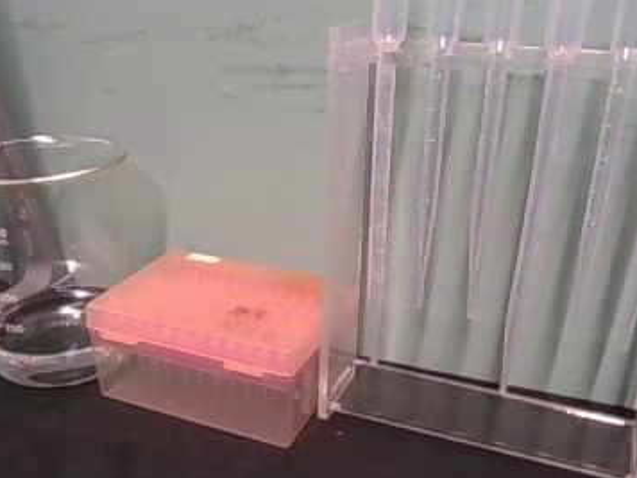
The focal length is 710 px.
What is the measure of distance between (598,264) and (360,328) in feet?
0.42

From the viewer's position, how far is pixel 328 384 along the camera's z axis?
13.73 inches

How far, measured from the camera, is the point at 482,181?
1.138ft

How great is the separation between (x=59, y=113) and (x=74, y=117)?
11 mm

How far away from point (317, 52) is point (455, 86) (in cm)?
7.3

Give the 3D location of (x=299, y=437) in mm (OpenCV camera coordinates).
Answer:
(-9, 97, 337)

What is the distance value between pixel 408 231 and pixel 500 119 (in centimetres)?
7.4

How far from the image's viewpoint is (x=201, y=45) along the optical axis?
0.39m

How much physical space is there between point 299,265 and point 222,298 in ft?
0.20

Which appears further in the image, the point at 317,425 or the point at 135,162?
the point at 135,162

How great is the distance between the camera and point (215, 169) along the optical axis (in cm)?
40.8

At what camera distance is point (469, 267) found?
365mm

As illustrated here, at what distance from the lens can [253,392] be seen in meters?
0.32

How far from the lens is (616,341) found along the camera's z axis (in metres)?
0.35

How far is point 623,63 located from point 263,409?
0.21 metres

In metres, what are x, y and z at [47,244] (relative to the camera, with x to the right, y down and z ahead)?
(-0.133, 0.003, 0.344)

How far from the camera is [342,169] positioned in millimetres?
344

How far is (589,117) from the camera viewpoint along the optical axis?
0.32 meters

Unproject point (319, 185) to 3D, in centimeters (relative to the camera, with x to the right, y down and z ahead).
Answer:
(0.0, -2.9, 38.8)

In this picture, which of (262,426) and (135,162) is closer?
(262,426)
